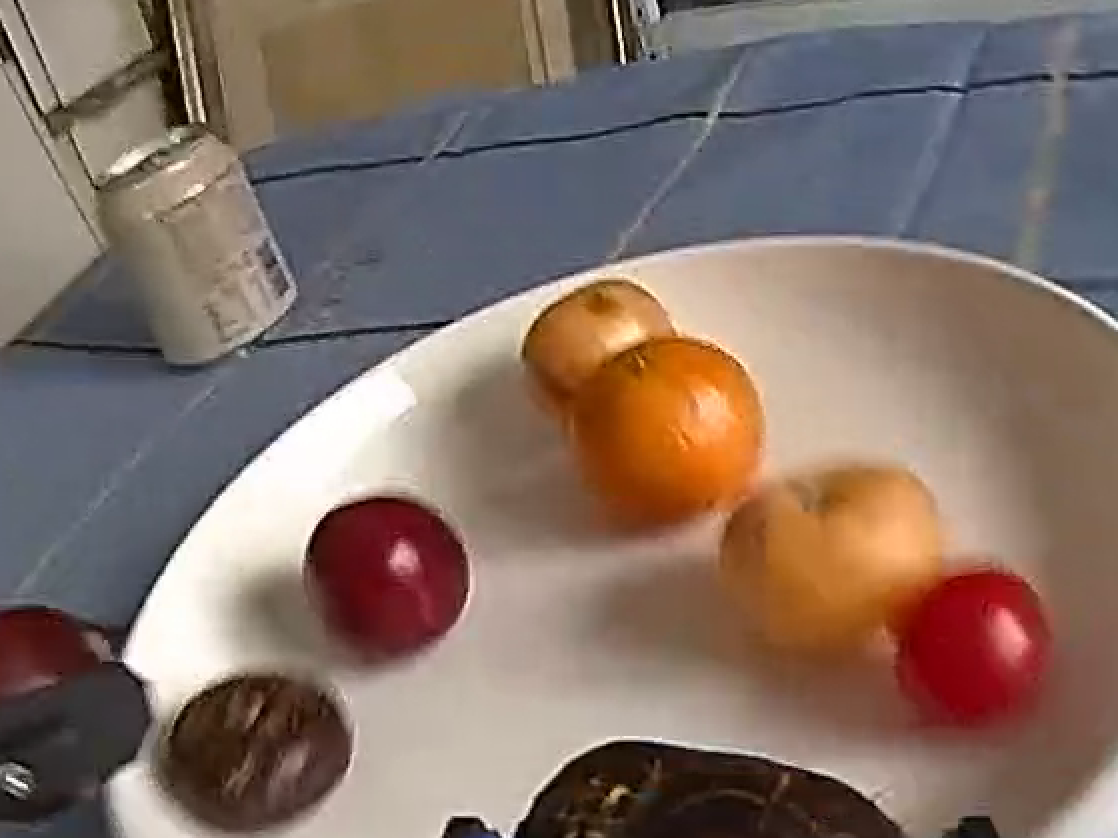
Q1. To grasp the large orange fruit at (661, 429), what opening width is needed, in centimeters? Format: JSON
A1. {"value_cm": 4.6}

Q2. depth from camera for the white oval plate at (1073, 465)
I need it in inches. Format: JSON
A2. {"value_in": 10.9}

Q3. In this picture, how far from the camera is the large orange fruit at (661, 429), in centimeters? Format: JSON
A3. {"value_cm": 28.8}

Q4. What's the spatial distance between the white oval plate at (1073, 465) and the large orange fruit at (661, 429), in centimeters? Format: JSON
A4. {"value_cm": 9.7}

